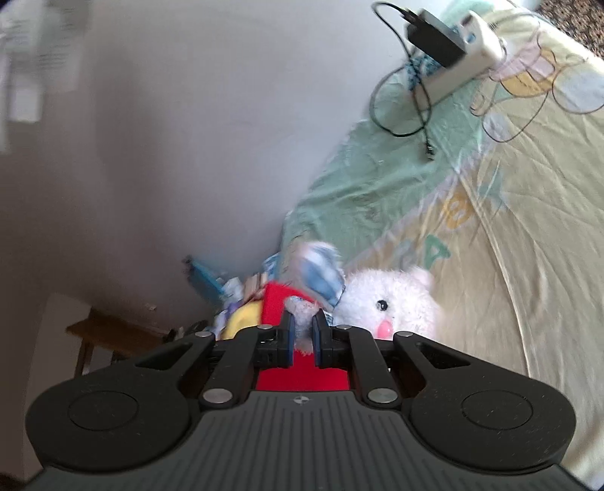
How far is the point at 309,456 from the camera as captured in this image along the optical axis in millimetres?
38

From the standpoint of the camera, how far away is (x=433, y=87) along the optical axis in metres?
0.291

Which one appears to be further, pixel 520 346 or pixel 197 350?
pixel 520 346

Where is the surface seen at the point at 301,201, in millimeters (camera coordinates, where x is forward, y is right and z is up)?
(743, -2, 116)

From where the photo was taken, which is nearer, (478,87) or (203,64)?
(478,87)

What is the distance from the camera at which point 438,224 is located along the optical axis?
274mm

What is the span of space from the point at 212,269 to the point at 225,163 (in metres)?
0.575

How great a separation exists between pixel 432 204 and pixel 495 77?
174mm

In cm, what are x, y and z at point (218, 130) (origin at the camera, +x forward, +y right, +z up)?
(59.4, -19.4, 26.5)

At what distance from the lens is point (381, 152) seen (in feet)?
1.396

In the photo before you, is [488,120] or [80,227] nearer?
[488,120]

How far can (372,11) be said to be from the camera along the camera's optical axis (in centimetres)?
34.9

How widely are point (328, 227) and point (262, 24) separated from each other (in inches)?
16.13

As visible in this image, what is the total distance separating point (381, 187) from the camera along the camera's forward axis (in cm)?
39.8

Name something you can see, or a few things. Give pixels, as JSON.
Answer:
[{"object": "white plush rabbit", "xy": [385, 306]}]

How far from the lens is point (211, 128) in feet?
1.939

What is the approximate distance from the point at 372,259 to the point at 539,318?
0.247 meters

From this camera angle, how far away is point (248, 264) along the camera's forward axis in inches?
43.24
